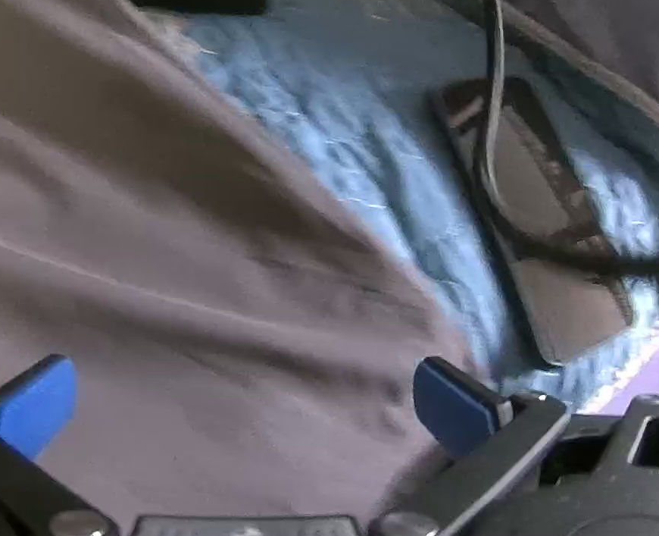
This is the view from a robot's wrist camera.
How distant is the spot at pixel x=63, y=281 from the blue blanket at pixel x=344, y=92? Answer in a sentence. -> The Euclidean distance from the blue blanket at pixel x=344, y=92 to the spot at pixel x=63, y=281 measures 18.2 cm.
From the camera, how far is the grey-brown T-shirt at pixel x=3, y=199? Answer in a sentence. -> The camera is separated from the grey-brown T-shirt at pixel x=3, y=199 by 23.5 cm.
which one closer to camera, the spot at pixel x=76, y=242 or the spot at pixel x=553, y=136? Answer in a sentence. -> Between the spot at pixel x=553, y=136 and the spot at pixel x=76, y=242, the nearer to the camera turns out to be the spot at pixel x=76, y=242.
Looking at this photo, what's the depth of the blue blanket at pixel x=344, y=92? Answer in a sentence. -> Relative to the camera, the blue blanket at pixel x=344, y=92 sits at a depth of 31.1 cm.
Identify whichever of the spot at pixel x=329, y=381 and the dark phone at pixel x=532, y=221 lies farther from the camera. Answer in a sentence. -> Of the pair the spot at pixel x=329, y=381 and the dark phone at pixel x=532, y=221, the one farther out is the dark phone at pixel x=532, y=221.
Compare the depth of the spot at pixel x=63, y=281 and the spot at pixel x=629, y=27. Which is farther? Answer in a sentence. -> For the spot at pixel x=63, y=281 versus the spot at pixel x=629, y=27, the deeper object is the spot at pixel x=629, y=27.
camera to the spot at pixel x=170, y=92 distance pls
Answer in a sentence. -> The spot at pixel x=170, y=92 has a depth from the camera of 26.5 cm.
